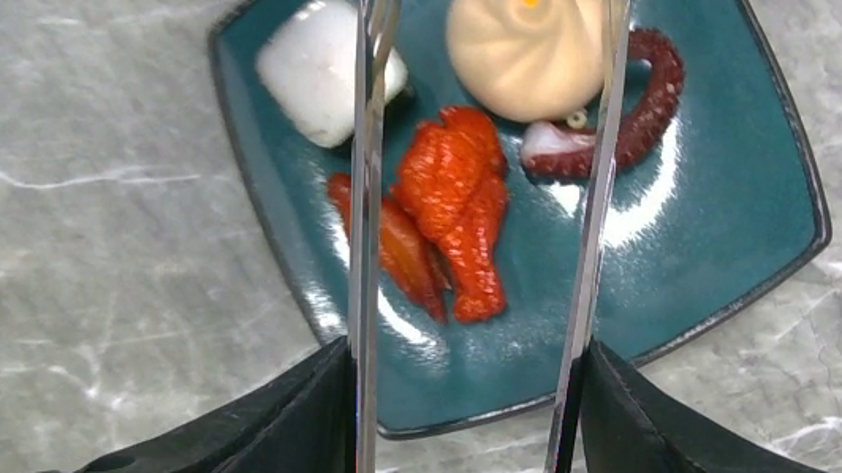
### Where is the beige bun left-right relative to the gripper fingers, and how far in cm?
Centering the tool tip on the beige bun calls for a sideways translation of 1.6 cm right.

### How far ahead, along the approach direction, is the teal plate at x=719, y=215 from the gripper fingers in cm?
Counting only the direction the gripper points, the teal plate is ahead of the jaw tips by 6.9 cm.

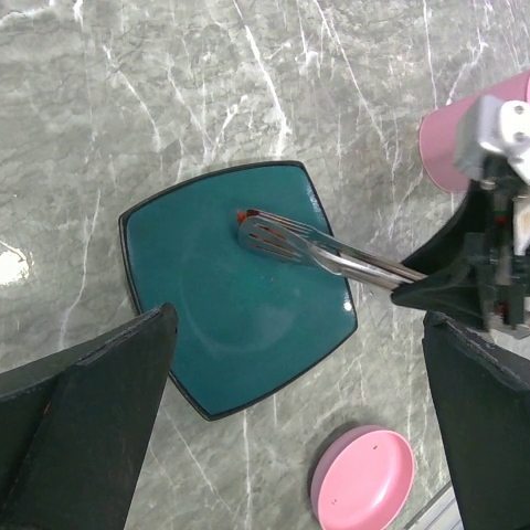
### Where is the shallow pink round lunch box at x=364, y=474 left-right relative to the gripper fingers, and how far in cm?
Centering the tool tip on the shallow pink round lunch box at x=364, y=474 calls for a sideways translation of 5.5 cm right.

### How far ahead, along the approach direction, is the teal plate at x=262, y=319 from the gripper fingers in cm?
Counting only the direction the gripper points, the teal plate is ahead of the jaw tips by 11.8 cm.

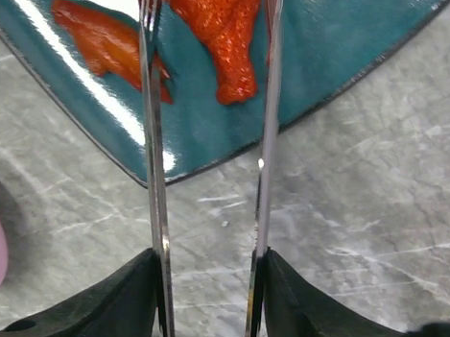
### Where is the teal plate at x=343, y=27 left-right relative to the gripper fingers, and how far in cm?
Centering the tool tip on the teal plate calls for a sideways translation of 5.8 cm right.

### How far ahead, along the approach direction, is the teal plate from the gripper fingers in cm?
Counting only the direction the gripper points, the teal plate is ahead of the jaw tips by 8.7 cm.

